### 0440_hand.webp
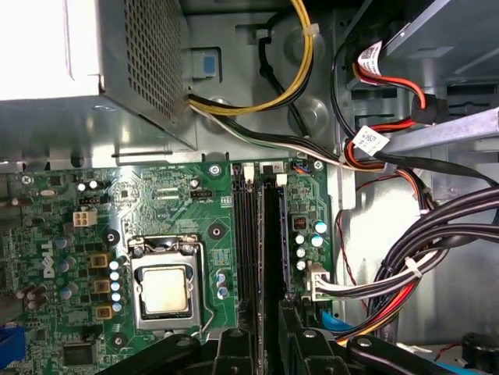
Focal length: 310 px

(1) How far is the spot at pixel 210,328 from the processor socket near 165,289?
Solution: Approximately 4.3 cm.
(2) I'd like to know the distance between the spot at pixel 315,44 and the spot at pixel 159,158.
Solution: Approximately 14.1 cm.
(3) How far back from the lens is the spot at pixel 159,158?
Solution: Approximately 22.4 cm.
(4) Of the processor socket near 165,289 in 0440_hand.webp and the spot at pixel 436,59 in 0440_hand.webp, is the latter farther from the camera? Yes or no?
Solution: No.
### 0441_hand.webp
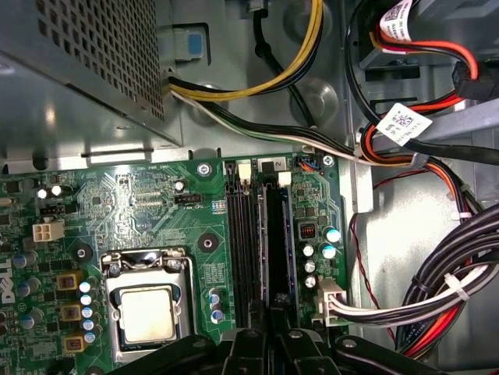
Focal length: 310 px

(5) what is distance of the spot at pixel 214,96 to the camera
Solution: Approximately 15.6 cm.
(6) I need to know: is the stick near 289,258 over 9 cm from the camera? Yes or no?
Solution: Yes.
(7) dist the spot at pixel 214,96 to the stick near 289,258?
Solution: Approximately 9.2 cm.
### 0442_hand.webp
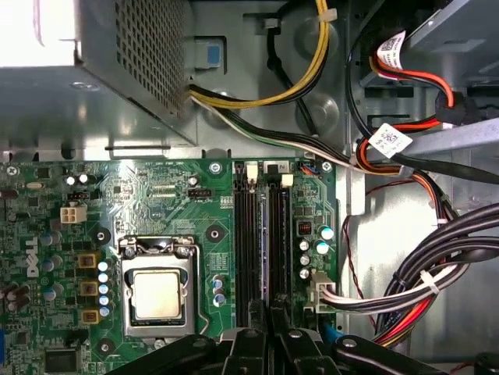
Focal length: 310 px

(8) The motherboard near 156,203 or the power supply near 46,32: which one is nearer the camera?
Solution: The power supply.
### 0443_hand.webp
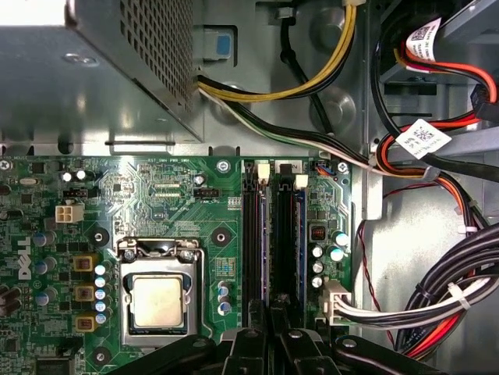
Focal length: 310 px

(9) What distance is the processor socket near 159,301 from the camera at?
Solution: Approximately 18.6 cm.
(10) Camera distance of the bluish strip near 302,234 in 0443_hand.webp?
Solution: Approximately 16.7 cm.
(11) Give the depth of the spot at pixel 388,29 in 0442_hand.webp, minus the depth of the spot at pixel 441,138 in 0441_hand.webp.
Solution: 3.5 cm.
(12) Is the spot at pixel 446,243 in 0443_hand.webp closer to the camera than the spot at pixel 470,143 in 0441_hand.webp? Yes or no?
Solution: No.
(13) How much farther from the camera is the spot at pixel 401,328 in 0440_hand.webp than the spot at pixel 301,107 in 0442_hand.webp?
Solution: 3.3 cm.
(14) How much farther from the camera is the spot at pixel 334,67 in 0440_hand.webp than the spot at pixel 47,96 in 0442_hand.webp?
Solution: 13.7 cm.
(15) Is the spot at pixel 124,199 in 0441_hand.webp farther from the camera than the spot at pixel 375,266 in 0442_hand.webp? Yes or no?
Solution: No.
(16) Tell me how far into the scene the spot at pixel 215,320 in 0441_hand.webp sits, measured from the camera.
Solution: Approximately 18.4 cm.
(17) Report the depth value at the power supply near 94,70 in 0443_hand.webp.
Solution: Approximately 6.6 cm.
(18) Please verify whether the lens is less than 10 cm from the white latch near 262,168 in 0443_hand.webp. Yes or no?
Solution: No.
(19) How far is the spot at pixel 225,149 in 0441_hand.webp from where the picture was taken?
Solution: Approximately 19.2 cm.
